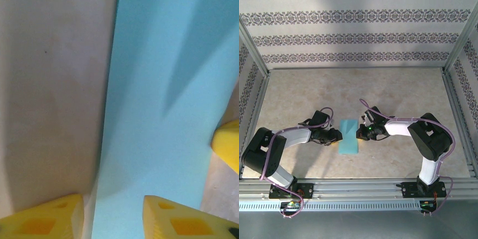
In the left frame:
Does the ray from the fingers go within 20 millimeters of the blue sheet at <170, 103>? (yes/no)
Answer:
no
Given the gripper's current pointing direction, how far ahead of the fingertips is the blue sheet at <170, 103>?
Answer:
0.034 meters forward.
